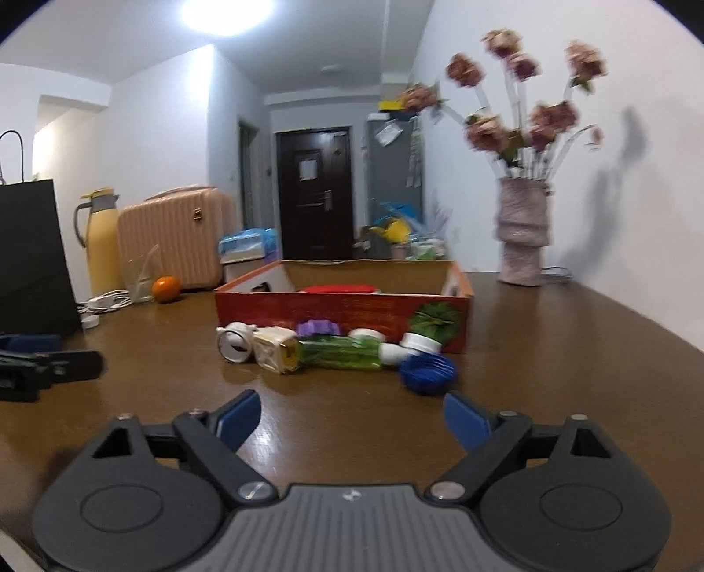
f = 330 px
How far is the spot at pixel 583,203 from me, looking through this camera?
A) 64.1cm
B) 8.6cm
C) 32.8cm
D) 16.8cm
A
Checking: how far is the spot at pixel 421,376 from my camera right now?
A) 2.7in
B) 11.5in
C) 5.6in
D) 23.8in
B
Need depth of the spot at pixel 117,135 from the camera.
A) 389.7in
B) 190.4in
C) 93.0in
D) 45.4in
C
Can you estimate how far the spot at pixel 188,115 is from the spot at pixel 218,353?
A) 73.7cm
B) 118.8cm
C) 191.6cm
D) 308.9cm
D
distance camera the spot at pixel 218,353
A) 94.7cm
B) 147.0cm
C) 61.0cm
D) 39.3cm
D
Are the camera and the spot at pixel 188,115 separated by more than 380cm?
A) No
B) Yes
A
